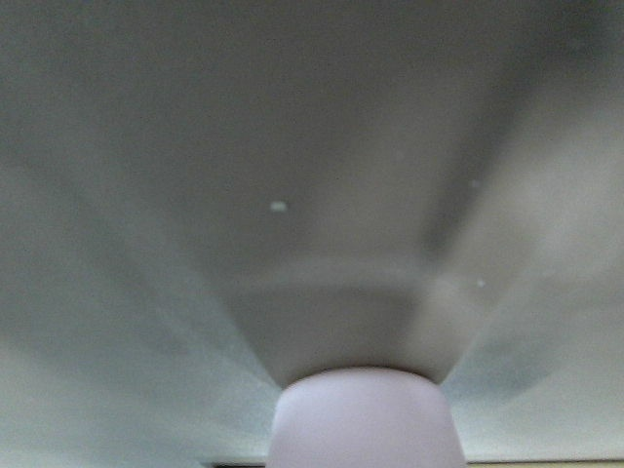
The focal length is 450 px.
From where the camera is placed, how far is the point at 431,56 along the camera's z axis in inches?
2.15

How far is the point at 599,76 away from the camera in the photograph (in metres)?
0.057

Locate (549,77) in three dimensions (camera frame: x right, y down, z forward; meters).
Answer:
(0.030, -0.020, 0.057)

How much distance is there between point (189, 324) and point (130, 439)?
14.8 centimetres

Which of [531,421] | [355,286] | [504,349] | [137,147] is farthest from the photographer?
[531,421]

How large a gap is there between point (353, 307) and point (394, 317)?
0.012m

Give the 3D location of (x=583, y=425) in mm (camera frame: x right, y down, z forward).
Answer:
(124, 88, 205)

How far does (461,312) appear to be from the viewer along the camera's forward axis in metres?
0.110

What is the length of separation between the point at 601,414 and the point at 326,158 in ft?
0.629

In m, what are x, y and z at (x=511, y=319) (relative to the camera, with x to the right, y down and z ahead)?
(0.050, 0.022, 0.113)

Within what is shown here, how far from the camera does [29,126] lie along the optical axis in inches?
2.47

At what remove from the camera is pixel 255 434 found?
217mm

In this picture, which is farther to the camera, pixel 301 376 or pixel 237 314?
pixel 301 376

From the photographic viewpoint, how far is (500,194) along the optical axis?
75 millimetres

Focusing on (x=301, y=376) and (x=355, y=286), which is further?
(x=301, y=376)

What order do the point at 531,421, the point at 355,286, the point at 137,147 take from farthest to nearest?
the point at 531,421, the point at 355,286, the point at 137,147

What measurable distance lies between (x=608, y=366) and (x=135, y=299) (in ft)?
0.463

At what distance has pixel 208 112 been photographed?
2.40 inches

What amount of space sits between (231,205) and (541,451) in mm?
263

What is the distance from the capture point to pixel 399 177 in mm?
71

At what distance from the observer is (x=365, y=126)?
0.207 ft
